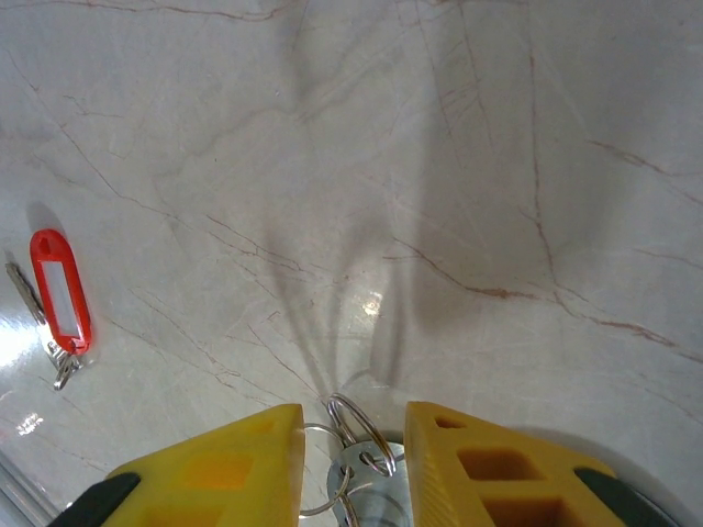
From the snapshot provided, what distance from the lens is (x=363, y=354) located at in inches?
4.13

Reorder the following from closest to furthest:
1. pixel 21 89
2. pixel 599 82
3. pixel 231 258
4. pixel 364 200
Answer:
pixel 599 82, pixel 364 200, pixel 231 258, pixel 21 89

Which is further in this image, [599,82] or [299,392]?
[299,392]

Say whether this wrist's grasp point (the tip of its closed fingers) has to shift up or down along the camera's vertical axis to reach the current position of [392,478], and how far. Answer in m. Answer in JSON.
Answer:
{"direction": "down", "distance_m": 0.020}

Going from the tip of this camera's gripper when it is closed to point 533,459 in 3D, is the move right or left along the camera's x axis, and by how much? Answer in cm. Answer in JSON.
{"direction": "right", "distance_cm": 2.7}

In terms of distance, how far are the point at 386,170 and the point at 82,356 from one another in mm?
152

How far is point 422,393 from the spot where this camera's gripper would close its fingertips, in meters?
0.018

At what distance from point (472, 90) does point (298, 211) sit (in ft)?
0.151

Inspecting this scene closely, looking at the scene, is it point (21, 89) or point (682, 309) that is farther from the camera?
point (21, 89)

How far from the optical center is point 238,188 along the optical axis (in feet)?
0.353

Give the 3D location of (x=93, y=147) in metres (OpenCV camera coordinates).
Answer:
(-0.077, -0.036, 0.130)

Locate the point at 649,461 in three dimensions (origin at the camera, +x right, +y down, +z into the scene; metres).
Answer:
(0.057, 0.037, 0.080)

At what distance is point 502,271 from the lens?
3.27 inches

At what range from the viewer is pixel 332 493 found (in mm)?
122

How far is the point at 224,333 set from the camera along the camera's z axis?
126 mm

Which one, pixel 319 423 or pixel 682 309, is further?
pixel 319 423

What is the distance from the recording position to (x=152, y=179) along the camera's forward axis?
4.78 inches

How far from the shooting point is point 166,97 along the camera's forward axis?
0.110 metres

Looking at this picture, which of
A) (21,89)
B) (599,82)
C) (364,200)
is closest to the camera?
(599,82)

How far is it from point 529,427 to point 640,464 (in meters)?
0.020

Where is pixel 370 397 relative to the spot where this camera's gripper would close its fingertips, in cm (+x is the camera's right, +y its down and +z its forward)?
(0.5, -0.2, 1.5)

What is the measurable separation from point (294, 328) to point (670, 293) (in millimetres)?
80

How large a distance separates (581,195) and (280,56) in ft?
0.216

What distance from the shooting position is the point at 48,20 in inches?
4.81

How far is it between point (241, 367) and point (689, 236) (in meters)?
0.110

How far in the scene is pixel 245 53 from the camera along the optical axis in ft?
0.312

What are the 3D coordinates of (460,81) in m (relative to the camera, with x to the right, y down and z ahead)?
(0.020, -0.033, 0.076)
